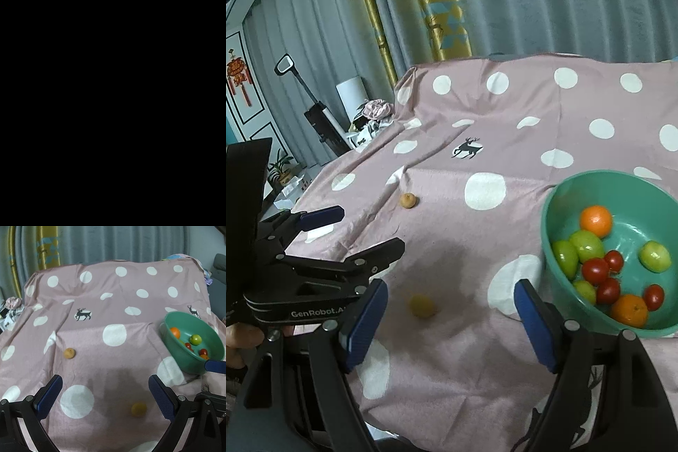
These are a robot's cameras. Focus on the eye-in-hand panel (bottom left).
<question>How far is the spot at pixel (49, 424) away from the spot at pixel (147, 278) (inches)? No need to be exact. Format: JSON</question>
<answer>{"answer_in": 29}</answer>
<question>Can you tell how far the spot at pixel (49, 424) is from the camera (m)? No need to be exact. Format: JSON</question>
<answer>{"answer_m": 0.12}</answer>
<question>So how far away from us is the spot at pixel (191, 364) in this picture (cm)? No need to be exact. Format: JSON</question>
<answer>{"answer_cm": 18}</answer>
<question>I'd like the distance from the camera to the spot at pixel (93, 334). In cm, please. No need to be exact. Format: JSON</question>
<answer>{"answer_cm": 29}</answer>
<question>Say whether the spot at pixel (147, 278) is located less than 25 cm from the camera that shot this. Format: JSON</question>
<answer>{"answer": false}</answer>
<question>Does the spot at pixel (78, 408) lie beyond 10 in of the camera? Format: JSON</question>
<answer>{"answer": false}</answer>
